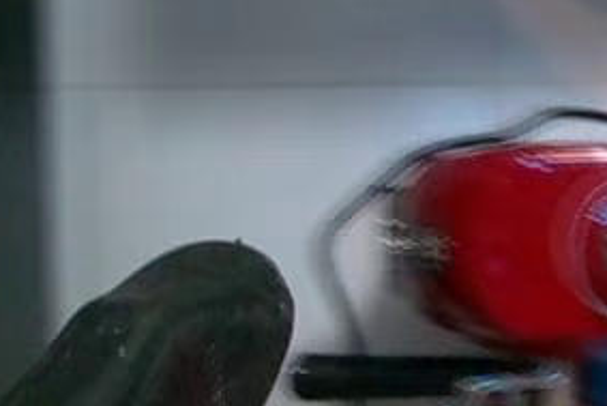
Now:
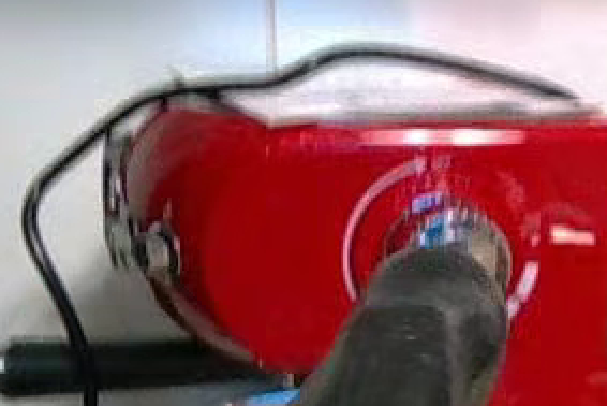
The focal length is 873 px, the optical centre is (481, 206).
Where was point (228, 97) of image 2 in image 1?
[474, 144]
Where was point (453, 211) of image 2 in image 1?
out of view
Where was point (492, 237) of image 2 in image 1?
out of view
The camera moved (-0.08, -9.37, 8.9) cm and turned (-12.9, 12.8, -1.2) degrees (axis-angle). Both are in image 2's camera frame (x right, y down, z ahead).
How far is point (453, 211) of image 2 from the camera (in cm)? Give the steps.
Same point in image 1: out of view, so can't triangulate
Estimated depth ≈ 33.0 cm
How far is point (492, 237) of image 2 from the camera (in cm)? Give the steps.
Same point in image 1: out of view, so can't triangulate
Estimated depth ≈ 33.6 cm
